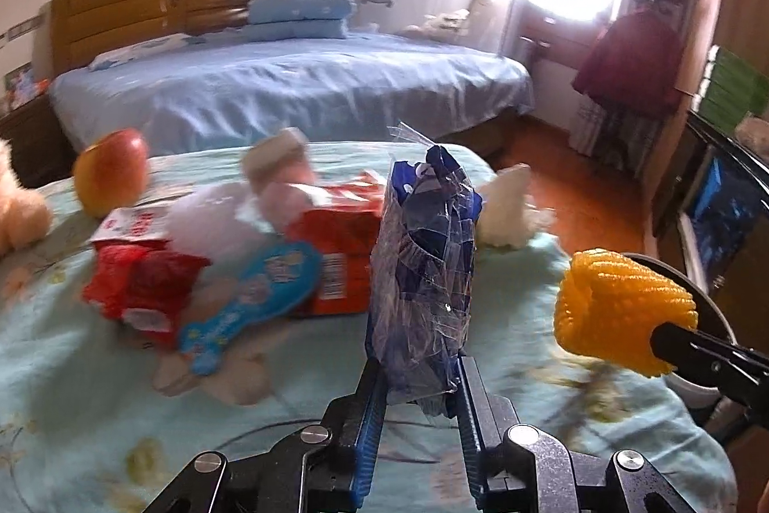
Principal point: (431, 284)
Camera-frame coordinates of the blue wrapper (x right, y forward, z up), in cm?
(0.3, 11.3, 0.9)
